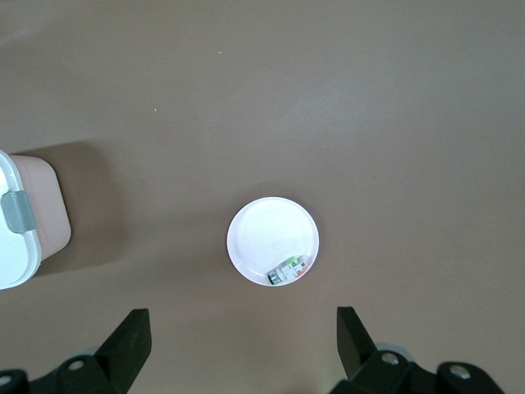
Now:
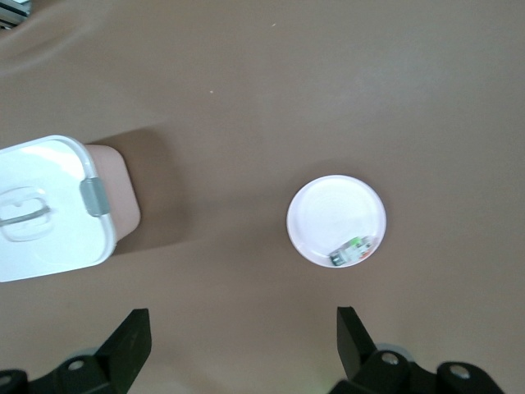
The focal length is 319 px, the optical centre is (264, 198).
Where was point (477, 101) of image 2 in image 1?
[396, 136]
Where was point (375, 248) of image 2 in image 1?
[309, 267]
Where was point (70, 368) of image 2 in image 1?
on the gripper
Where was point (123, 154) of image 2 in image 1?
[55, 167]
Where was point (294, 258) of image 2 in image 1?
[233, 278]
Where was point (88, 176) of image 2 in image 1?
[12, 188]
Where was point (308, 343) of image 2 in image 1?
[245, 363]
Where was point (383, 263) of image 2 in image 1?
[317, 282]
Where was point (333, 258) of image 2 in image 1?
[270, 277]
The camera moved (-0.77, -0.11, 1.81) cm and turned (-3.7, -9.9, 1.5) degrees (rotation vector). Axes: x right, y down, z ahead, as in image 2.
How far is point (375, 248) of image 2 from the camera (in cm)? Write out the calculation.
Same point in image 1: (309, 267)
Lens distortion: small
Without the rotation = (309, 267) rotated by (3.7, 9.9, -1.5) degrees = (368, 246)
Disparity in x = 368 - 375 = -7 px, too small to triangulate
Estimated depth ~ 60.0 cm
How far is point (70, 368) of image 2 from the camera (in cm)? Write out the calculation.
Same point in image 1: it moves with the camera, so can't triangulate
Estimated depth ~ 10.1 cm
